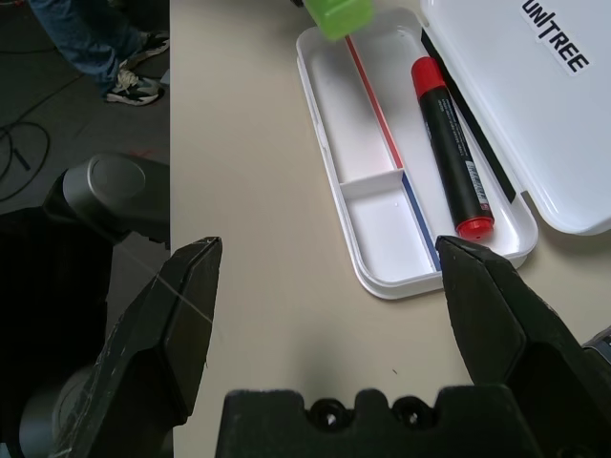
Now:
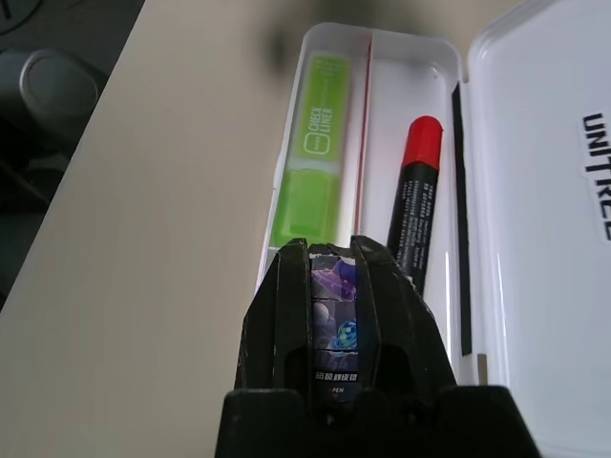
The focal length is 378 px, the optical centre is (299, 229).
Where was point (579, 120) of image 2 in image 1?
[519, 10]
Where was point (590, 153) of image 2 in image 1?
[537, 25]
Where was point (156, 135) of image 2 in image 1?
[224, 156]
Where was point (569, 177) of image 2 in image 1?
[528, 47]
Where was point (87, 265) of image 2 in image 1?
hidden
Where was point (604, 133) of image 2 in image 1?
[541, 7]
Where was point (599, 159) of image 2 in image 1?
[545, 26]
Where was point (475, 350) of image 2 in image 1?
[518, 191]
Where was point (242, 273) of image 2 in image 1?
[327, 216]
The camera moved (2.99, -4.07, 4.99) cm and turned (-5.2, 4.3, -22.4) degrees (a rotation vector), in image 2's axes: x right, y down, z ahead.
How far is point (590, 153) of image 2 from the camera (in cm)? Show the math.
Match in image 1: (537, 25)
Lens distortion: small
Corrected for the turn = (537, 25) rotated by (5.2, -4.3, 22.4) degrees = (573, 93)
Parallax in y = 93 - 153 = -60 px
Pixels from centre = 93 - 229 = -136 px
Depth = (focal length * move down - pixels from centre * move ahead) / parallax = (378 * (-4.07) - (-136) * 4.99) / (-60) = (-1538.46 - (-678.64)) / (-60) = -859.82 / (-60) = 14.3 cm
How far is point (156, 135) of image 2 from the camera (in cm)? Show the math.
Match in image 1: (224, 156)
Lens distortion: small
Corrected for the turn = (224, 156) rotated by (5.2, -4.3, 22.4) degrees = (234, 89)
Parallax in x = 234 - 156 = 78 px
Pixels from centre = 234 - 299 = -65 px
Depth = (focal length * move right - pixels from centre * move ahead) / parallax = (378 * 2.99 - (-65) * 4.99) / 78 = (1130.22 - (-324.35)) / 78 = 1454.57 / 78 = 18.6 cm
